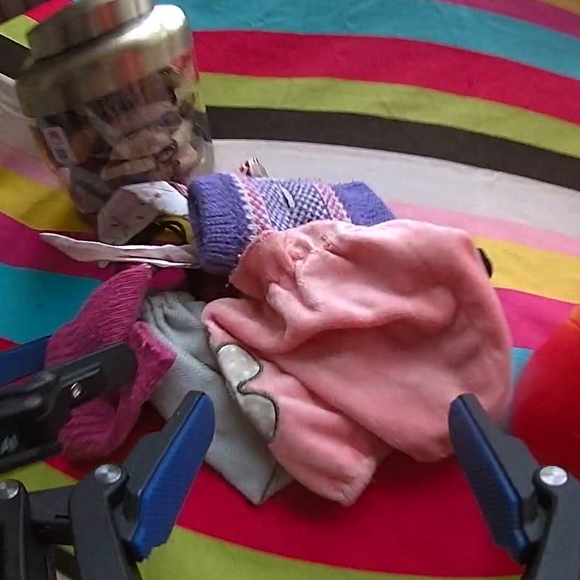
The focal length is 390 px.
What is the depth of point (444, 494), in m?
0.165
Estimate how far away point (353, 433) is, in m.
0.158
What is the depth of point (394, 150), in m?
0.317
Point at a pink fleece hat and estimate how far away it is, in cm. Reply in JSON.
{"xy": [363, 329], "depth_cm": 17.1}
